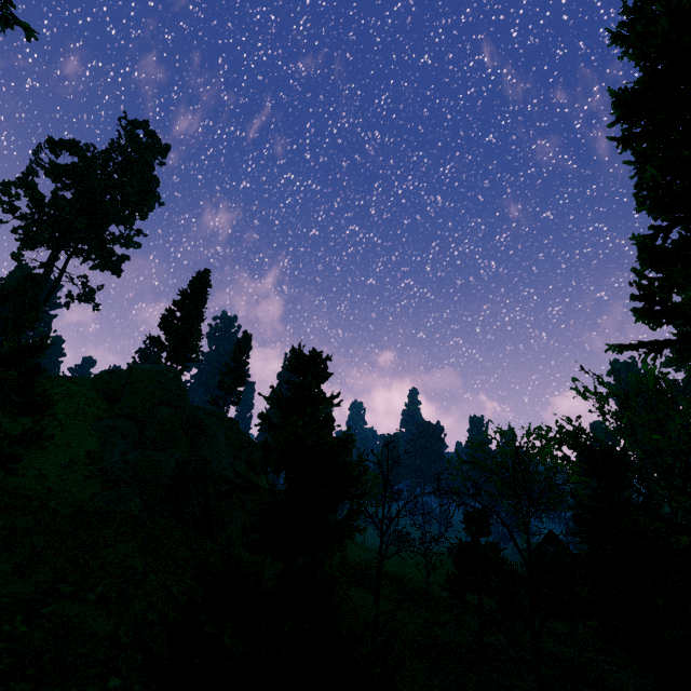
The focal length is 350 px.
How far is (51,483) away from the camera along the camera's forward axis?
19.3 metres

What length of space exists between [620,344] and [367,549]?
4609cm

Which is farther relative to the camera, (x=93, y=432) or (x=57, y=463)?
(x=93, y=432)

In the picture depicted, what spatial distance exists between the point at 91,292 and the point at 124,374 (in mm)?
24320

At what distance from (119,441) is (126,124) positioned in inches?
2062

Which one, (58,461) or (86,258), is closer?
(58,461)

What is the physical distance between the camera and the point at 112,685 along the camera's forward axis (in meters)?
7.47

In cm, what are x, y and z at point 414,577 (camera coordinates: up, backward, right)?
(-2225, -3319, 659)

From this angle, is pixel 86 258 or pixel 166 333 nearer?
pixel 166 333

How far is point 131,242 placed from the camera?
4678 centimetres

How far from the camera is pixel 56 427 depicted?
2231cm

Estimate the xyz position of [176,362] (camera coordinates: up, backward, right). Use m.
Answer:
(-1.87, -38.53, -18.84)

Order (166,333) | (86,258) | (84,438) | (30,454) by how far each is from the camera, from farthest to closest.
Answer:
(86,258), (166,333), (84,438), (30,454)

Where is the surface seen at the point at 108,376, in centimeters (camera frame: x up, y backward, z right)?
(-245, -2748, -1885)

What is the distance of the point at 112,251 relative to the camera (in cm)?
4447

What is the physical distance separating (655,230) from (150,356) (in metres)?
80.7

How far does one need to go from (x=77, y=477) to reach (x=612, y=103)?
31.4 meters

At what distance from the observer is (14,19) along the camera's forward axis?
19.3 metres

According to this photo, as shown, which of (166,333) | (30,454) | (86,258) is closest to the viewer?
(30,454)

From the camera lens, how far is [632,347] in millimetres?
9305

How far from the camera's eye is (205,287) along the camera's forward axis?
41.3 meters

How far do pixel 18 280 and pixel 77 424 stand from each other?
600 inches

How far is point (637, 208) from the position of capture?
360 inches
